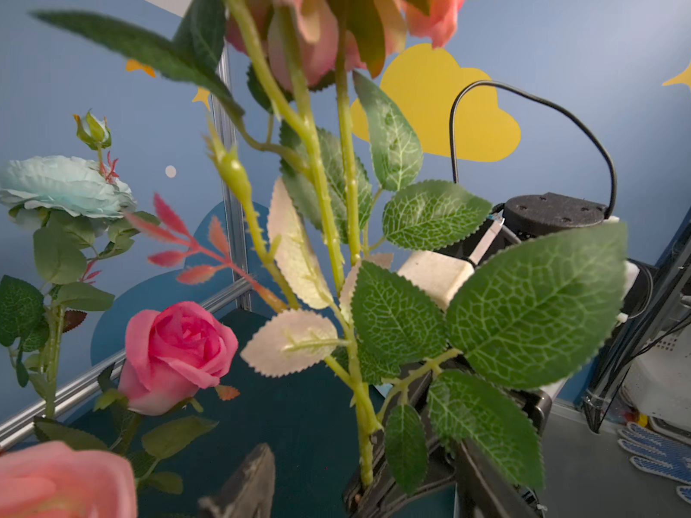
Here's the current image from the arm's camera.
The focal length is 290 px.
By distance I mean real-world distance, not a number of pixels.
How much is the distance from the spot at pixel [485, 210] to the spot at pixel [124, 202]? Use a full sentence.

The 3D distance between the spot at pixel [485, 210] and the spot at pixel [124, 202] comes to 31.9 centimetres.

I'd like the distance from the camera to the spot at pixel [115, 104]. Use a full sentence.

Looking through the camera, the spot at pixel [115, 104] is about 54.8 centimetres away.

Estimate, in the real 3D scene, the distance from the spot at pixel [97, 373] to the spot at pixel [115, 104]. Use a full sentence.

The estimated distance from the spot at pixel [115, 104] to the spot at pixel [97, 373] is 46.0 centimetres.

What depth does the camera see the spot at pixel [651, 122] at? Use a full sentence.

Along the camera's viewing axis, the spot at pixel [651, 122] is 47.7 centimetres out.

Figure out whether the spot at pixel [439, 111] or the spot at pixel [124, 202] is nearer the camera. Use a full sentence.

Comparing the spot at pixel [124, 202] and the spot at pixel [439, 111], the smaller distance from the camera belongs to the spot at pixel [124, 202].

